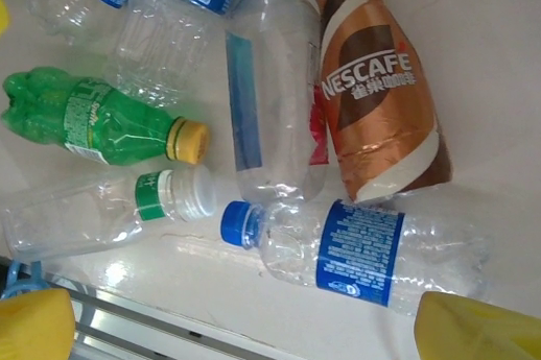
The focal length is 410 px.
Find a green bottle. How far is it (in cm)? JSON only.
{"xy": [77, 113], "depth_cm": 28.4}
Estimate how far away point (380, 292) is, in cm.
22.2
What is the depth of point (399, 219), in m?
0.231
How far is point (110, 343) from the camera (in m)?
0.371
